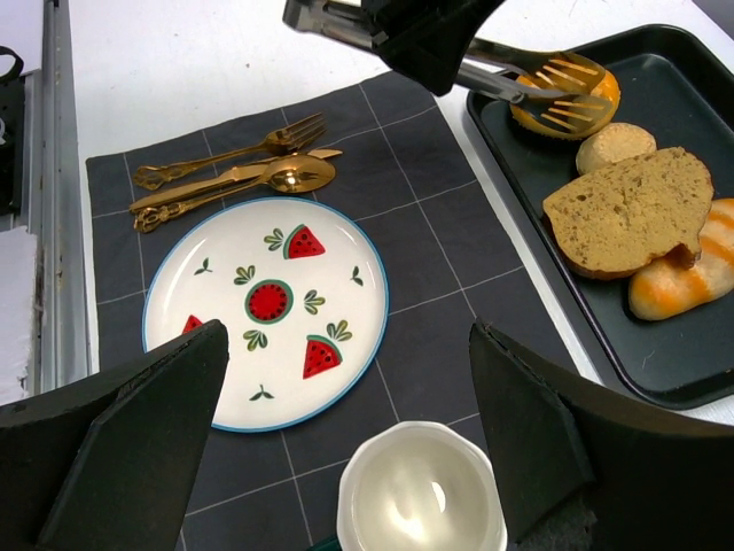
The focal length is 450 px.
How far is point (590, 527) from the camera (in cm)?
7.5
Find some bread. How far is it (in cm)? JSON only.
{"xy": [640, 207], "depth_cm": 34.1}
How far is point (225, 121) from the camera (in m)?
0.49
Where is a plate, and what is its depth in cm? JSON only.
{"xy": [279, 269], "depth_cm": 39.7}
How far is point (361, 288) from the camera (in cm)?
38.0
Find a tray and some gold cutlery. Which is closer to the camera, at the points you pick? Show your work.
Tray: at (677, 361), depth ≈ 33.8 cm
Gold cutlery: at (287, 140), depth ≈ 44.6 cm
Comparison: 33.8 < 44.6
Answer: tray
